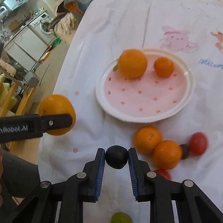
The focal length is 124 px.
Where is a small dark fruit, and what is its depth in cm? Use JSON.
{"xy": [117, 156], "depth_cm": 11.2}
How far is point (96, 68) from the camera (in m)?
0.289
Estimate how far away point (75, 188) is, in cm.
6.2
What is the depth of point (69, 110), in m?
0.158
